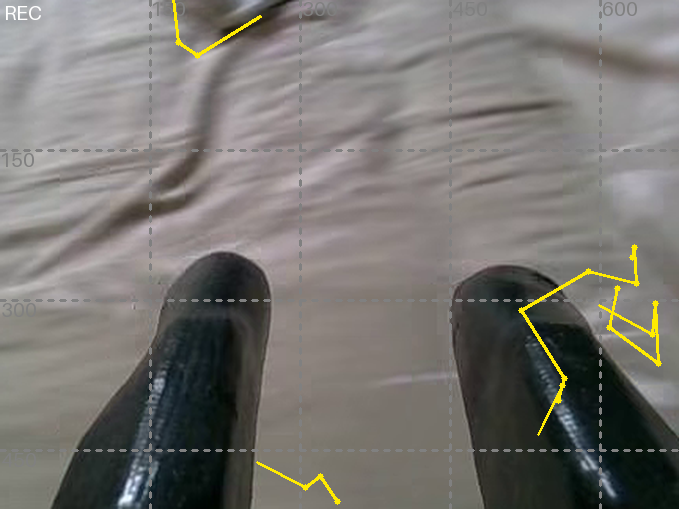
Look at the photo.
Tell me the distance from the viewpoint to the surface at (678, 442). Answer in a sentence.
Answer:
From the lens, the surface at (678, 442) is about 6.4 centimetres away.
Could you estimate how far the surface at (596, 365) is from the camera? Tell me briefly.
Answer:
The surface at (596, 365) sits 7.0 centimetres from the camera.
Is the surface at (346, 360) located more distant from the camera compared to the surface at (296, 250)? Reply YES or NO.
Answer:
NO
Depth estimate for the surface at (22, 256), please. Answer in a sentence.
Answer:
The distance from the camera to the surface at (22, 256) comes out to 42.1 centimetres.
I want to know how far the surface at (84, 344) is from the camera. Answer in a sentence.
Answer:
The surface at (84, 344) appears at a camera distance of 37.2 centimetres.
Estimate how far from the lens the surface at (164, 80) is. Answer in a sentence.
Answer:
Along the camera's viewing axis, the surface at (164, 80) is 51.7 centimetres out.
